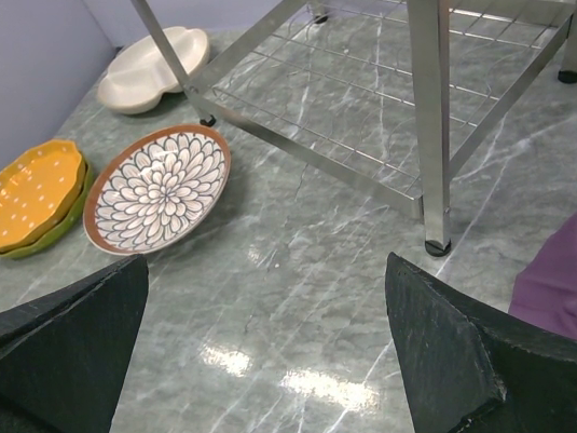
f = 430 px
| larger camera distance the table at 282,313 or the spot at pixel 395,321 | the table at 282,313 |
| line length the table at 282,313 to the spot at pixel 549,157 | 30.7 centimetres |
| 3D dist the spot at pixel 150,373 to the spot at pixel 59,264 | 23.1 centimetres |
| the spot at pixel 59,264 camera depth | 55.2 centimetres |
| camera-to-spot at pixel 102,284 distance | 11.2 centimetres |
| more distant of the spot at pixel 549,157 / the spot at pixel 342,153 | the spot at pixel 342,153 |
